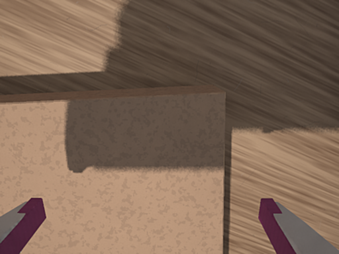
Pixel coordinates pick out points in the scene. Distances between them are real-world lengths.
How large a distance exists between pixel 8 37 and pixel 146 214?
6.04 inches

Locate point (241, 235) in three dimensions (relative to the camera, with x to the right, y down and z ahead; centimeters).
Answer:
(6.4, 9.6, 20.4)

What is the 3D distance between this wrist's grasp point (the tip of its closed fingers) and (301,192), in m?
0.14

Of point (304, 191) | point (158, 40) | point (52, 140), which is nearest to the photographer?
point (52, 140)

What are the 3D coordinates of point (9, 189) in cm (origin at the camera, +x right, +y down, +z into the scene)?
(-10.0, 3.9, 14.4)

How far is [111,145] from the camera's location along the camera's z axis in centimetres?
13.5

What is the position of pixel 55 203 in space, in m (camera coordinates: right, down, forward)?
(-0.072, 0.048, 0.146)

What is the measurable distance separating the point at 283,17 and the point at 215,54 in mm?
50

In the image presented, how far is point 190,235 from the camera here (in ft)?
0.50

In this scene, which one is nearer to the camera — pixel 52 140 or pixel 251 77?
pixel 52 140

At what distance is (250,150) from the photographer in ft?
0.59

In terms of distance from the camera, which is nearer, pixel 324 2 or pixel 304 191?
pixel 324 2

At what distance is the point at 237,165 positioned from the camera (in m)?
0.18

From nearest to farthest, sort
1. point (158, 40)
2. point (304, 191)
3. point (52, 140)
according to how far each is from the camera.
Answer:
point (52, 140) → point (158, 40) → point (304, 191)

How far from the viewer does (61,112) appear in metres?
0.13

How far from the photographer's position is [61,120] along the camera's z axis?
5.16 inches

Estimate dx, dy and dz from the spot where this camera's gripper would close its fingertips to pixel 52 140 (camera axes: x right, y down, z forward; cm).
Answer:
(-6.0, -3.1, 2.5)

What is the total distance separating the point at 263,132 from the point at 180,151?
7.8 cm

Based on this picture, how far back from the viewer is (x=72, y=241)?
15.4cm

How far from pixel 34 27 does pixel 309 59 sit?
192 millimetres

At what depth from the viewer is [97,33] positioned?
159 millimetres

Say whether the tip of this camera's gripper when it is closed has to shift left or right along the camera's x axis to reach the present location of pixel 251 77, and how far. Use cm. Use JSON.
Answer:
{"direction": "right", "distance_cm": 6.7}

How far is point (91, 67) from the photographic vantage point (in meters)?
0.17

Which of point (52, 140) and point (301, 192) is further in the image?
point (301, 192)

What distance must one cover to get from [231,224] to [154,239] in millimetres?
80
